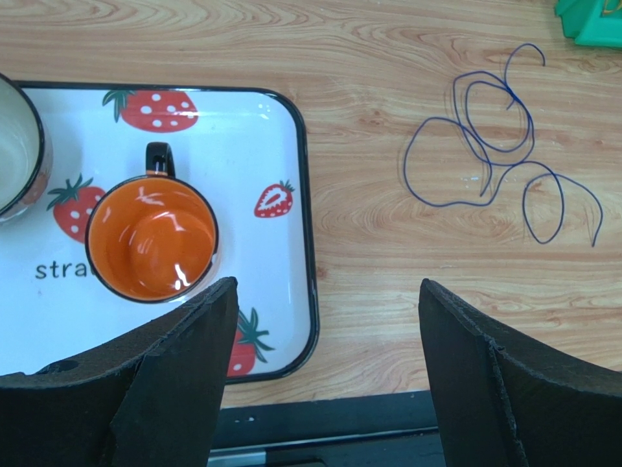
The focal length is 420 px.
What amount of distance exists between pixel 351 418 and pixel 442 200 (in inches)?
9.17

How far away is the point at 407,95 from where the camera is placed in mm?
448

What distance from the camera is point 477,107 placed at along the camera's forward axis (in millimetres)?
460

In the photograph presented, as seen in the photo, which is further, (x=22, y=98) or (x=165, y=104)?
(x=165, y=104)

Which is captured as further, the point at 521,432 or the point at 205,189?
the point at 205,189

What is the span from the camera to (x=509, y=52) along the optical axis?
481 millimetres

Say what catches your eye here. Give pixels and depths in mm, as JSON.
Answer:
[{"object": "orange cup", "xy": [153, 239], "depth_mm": 369}, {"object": "tray", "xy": [289, 253], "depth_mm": 391}]

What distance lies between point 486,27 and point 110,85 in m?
0.41

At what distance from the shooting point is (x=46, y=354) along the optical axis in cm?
34.7

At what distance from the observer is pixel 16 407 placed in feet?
0.15

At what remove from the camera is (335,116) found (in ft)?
1.41

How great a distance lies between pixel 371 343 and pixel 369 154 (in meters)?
0.19

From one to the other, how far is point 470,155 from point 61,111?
40.0 centimetres

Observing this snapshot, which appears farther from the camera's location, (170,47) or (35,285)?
(170,47)

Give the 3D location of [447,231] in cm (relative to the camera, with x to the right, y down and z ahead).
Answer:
(14.1, -0.2, 42.8)

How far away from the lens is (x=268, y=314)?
1.246 ft

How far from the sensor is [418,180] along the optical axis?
432 millimetres

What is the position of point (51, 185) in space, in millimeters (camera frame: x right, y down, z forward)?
(-223, -41, 371)
